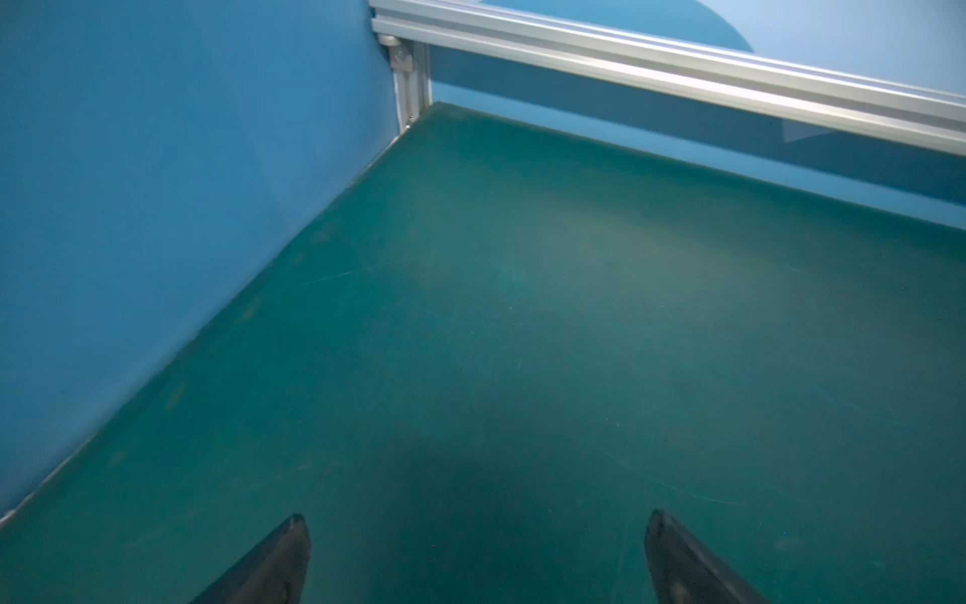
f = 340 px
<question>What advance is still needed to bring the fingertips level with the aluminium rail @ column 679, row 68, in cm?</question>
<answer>Looks like 29.1cm.</answer>
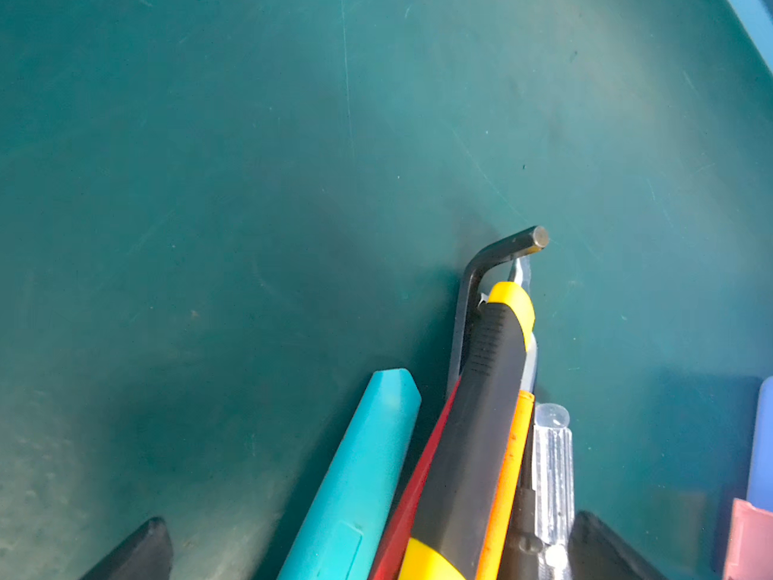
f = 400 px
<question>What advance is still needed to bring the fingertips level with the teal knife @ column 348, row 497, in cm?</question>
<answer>Looks like 2.8cm.</answer>
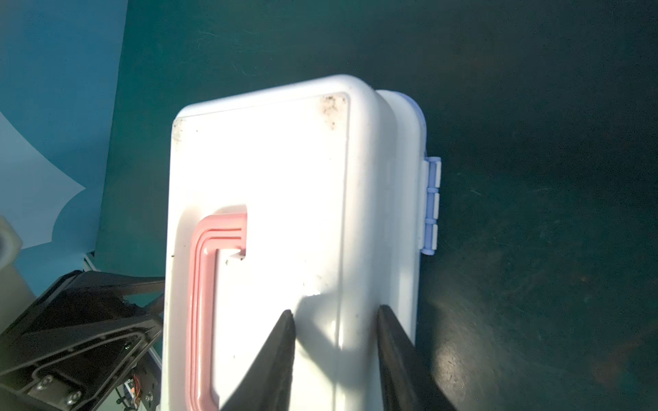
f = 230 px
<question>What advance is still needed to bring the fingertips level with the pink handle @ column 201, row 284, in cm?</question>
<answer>Looks like 3.3cm.</answer>
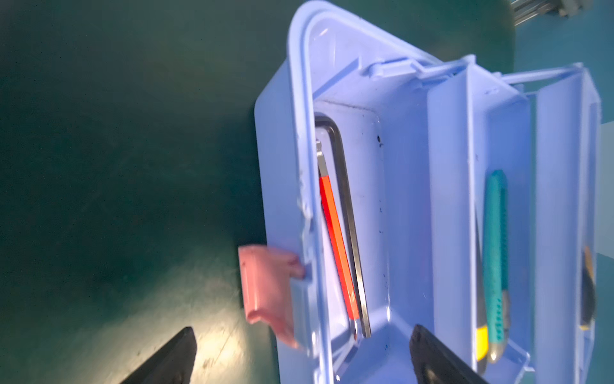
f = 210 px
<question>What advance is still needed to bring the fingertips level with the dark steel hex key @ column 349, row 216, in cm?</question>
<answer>Looks like 10.7cm.</answer>
